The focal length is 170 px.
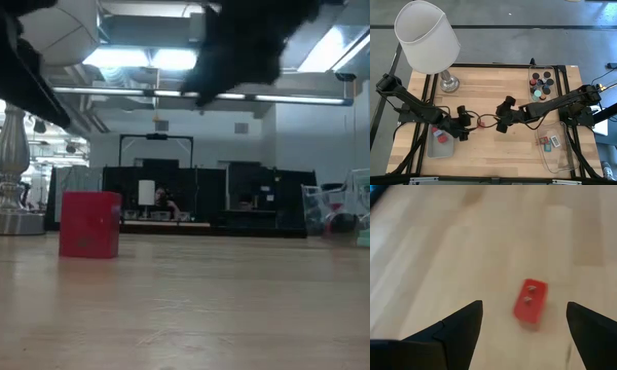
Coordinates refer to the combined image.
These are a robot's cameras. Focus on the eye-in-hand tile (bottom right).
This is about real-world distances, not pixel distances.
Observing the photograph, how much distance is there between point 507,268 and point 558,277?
81mm

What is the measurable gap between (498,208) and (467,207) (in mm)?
72

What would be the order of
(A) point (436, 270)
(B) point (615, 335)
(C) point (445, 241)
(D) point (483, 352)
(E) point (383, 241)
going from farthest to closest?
1. (E) point (383, 241)
2. (C) point (445, 241)
3. (A) point (436, 270)
4. (D) point (483, 352)
5. (B) point (615, 335)

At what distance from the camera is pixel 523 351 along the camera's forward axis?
8.05 inches

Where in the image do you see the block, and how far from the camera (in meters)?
(530,300), 0.175 meters

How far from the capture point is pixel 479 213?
35.4 centimetres

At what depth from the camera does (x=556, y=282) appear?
23.8 centimetres

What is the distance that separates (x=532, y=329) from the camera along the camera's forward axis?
21.5cm

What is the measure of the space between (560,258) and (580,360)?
0.479ft

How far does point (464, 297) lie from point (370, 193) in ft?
1.371

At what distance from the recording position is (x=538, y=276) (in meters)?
0.250

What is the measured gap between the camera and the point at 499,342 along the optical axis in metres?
0.218

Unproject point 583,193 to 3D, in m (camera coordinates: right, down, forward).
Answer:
(0.178, -0.167, 0.313)

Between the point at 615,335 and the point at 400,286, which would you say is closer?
the point at 615,335

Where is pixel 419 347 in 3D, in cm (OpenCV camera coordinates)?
(-2.0, 1.9, 4.7)

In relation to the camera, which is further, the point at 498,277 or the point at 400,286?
the point at 400,286

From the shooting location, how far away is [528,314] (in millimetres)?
172

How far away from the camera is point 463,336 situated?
7.6 cm
